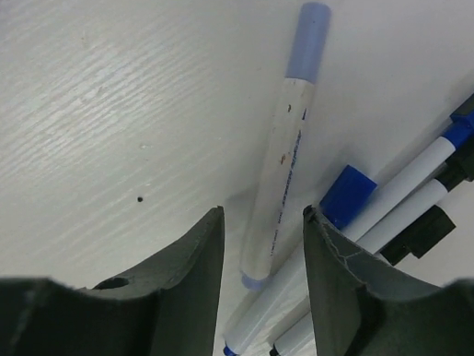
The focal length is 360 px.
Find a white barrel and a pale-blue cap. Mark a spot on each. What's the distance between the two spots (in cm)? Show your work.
White barrel: at (273, 189), depth ≈ 15.8 cm
Pale-blue cap: at (307, 40), depth ≈ 14.6 cm
Gap across the image ≈ 6.3 cm
Depth gap = 15.8 − 14.6 = 1.2 cm
Distance = √(gap across the image² + depth gap²) = √(6.3² + 1.2²) = 6.4 cm
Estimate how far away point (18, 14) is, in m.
0.135
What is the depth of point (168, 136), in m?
0.150
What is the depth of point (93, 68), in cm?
14.1
